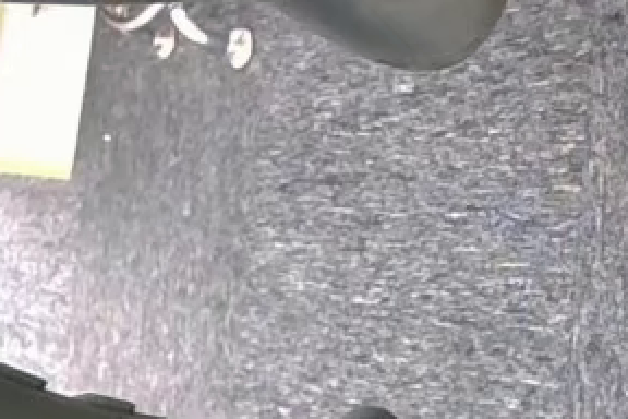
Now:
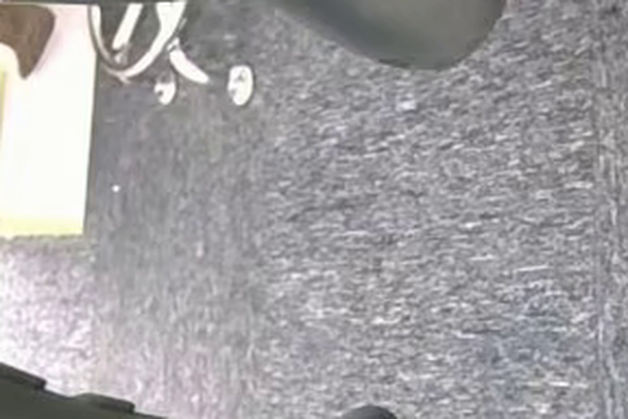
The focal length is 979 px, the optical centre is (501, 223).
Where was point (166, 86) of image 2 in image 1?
[165, 40]
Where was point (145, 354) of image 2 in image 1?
[123, 306]
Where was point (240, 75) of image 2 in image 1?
[240, 38]
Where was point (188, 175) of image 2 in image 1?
[181, 133]
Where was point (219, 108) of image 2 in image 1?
[216, 68]
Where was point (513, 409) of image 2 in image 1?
[483, 401]
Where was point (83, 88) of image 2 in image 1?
[82, 33]
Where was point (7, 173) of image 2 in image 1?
out of view
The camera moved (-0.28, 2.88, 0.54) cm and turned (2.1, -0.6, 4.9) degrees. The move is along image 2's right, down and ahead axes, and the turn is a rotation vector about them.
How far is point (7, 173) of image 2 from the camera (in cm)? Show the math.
In image 1: out of view, so can't triangulate
Depth by eye ≈ 150.2 cm
